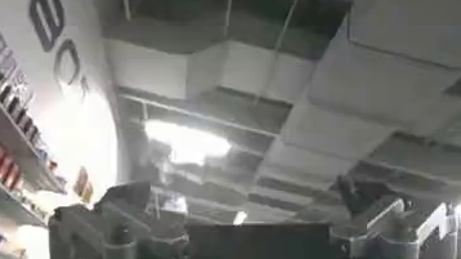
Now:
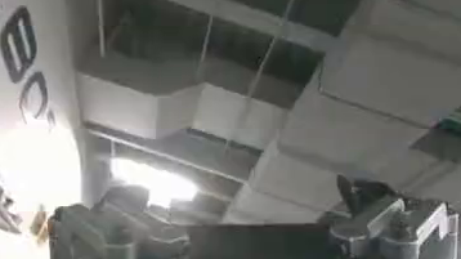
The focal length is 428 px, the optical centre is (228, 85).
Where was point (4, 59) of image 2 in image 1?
[35, 29]
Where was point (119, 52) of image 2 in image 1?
[144, 14]
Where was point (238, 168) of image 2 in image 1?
[269, 123]
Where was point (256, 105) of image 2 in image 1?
[284, 58]
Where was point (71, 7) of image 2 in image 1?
out of view
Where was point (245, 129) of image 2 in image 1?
[274, 84]
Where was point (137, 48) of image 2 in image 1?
[161, 9]
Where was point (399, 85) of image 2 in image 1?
[432, 29]
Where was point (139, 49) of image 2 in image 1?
[164, 10]
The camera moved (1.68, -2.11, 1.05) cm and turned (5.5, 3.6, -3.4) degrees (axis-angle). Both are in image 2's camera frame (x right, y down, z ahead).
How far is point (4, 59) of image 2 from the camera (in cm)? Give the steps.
Match in image 1: (35, 29)
Lens distortion: small
Without the rotation = (35, 29) rotated by (-5.5, -3.6, 3.4) degrees = (6, 57)
Disparity in x = 6 - 4 = 2 px, too small to triangulate
Depth: about 321.2 cm
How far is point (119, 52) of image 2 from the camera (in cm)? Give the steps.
Match in image 1: (144, 14)
Lens distortion: small
Without the rotation = (144, 14) rotated by (-5.5, -3.6, 3.4) degrees = (120, 49)
Disparity in y = 49 - 52 = -3 px, too small to triangulate
Depth: about 513.7 cm
